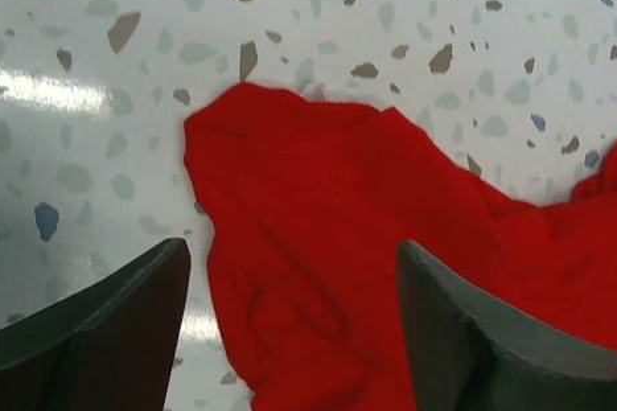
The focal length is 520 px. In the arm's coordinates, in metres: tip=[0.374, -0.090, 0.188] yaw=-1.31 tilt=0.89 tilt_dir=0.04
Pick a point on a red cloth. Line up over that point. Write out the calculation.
Red cloth: at (312, 189)
Spot straight below the gripper: (226, 210)
Error right in the picture: about 0.054 m
Error up in the picture: about 0.012 m
Picture right, in the arm's axes = (cos(yaw), sin(yaw)) = (cos(-1.31), sin(-1.31)) = (0.258, -0.966)
Picture up, in the arm's axes = (-sin(yaw), cos(yaw)) = (0.966, 0.258)
Move = error right * picture right + error up * picture up = 0.054 * (0.258, -0.966) + 0.012 * (0.966, 0.258) = (0.026, -0.049) m
New position = tip + move = (0.374, -0.090) + (0.026, -0.049) = (0.400, -0.139) m
Distance to move = sqrt(0.026^2 + (-0.049)^2) = 0.055 m
Lined up already (within 0.02 m)? 0.055 >= 0.02, so no
